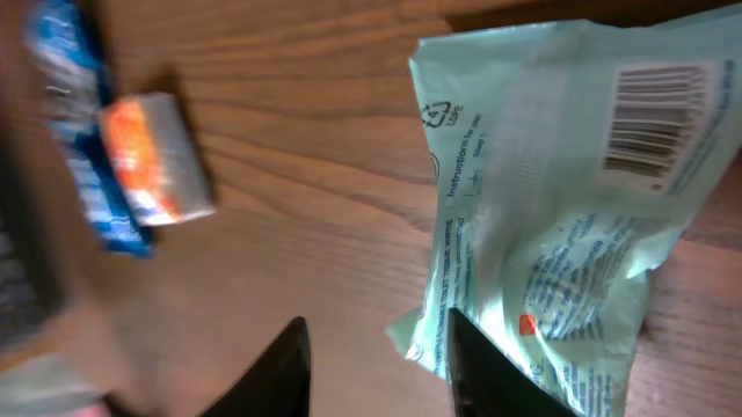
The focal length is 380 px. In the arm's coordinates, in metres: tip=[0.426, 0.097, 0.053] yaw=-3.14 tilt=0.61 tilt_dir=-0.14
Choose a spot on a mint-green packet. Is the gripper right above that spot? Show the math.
Mint-green packet: at (581, 110)
Spot straight below the gripper: (462, 251)
Offset right in the picture ≈ 0.033 m
Offset up in the picture ≈ 0.057 m
Picture right, in the arm's axes = (cos(yaw), sin(yaw)) = (cos(-3.14), sin(-3.14)) = (-1.000, -0.002)
Picture up, in the arm's axes = (-sin(yaw), cos(yaw)) = (0.002, -1.000)
Move = offset right * picture right + offset up * picture up = 0.033 * (-1.000, -0.002) + 0.057 * (0.002, -1.000) = (-0.033, -0.057) m
Goal = tip + move = (0.426, 0.097) + (-0.033, -0.057) = (0.393, 0.040) m
Length of the move = sqrt((-0.033)^2 + (-0.057)^2) = 0.066 m
Lined up (within 0.02 m)? 0.066 >= 0.02, so no
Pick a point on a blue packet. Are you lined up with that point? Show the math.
Blue packet: at (65, 50)
Spot straight below the gripper: (462, 251)
Offset right in the picture ≈ -0.253 m
Offset up in the picture ≈ 0.077 m
Picture right, in the arm's axes = (cos(yaw), sin(yaw)) = (cos(-3.14), sin(-3.14)) = (-1.000, -0.002)
Picture up, in the arm's axes = (-sin(yaw), cos(yaw)) = (0.002, -1.000)
Move = offset right * picture right + offset up * picture up = -0.253 * (-1.000, -0.002) + 0.077 * (0.002, -1.000) = (0.253, -0.076) m
Goal = tip + move = (0.426, 0.097) + (0.253, -0.076) = (0.679, 0.021) m
Length of the move = sqrt(0.253^2 + (-0.076)^2) = 0.264 m
Lined up (within 0.02 m)? 0.264 >= 0.02, so no
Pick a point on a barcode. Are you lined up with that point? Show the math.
Barcode: at (661, 103)
Spot straight below the gripper: (462, 251)
Offset right in the picture ≈ 0.049 m
Offset up in the picture ≈ 0.059 m
Picture right, in the arm's axes = (cos(yaw), sin(yaw)) = (cos(-3.14), sin(-3.14)) = (-1.000, -0.002)
Picture up, in the arm's axes = (-sin(yaw), cos(yaw)) = (0.002, -1.000)
Move = offset right * picture right + offset up * picture up = 0.049 * (-1.000, -0.002) + 0.059 * (0.002, -1.000) = (-0.049, -0.059) m
Goal = tip + move = (0.426, 0.097) + (-0.049, -0.059) = (0.377, 0.038) m
Length of the move = sqrt((-0.049)^2 + (-0.059)^2) = 0.077 m
Lined up (within 0.02 m)? 0.077 >= 0.02, so no
